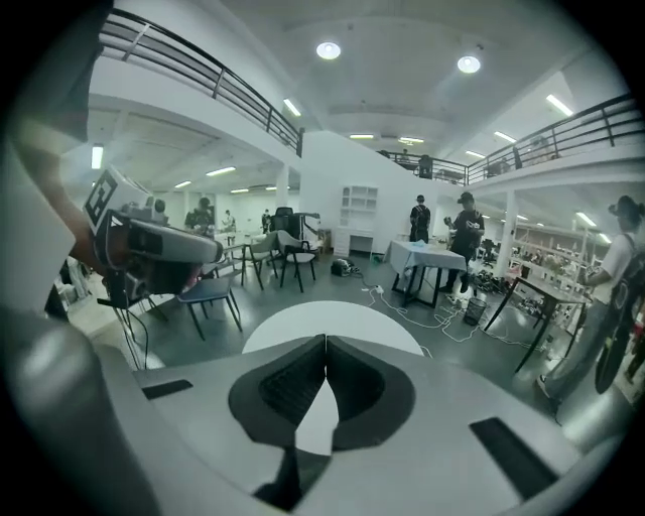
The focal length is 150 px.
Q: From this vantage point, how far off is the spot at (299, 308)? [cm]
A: 59.5 cm.
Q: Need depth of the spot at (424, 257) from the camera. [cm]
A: 148.4 cm.
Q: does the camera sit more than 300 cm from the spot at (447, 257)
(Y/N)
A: N.
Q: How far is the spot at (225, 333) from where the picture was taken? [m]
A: 1.223 m.
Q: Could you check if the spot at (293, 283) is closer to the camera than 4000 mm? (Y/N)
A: Y.
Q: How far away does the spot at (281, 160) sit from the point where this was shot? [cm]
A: 346.7 cm.
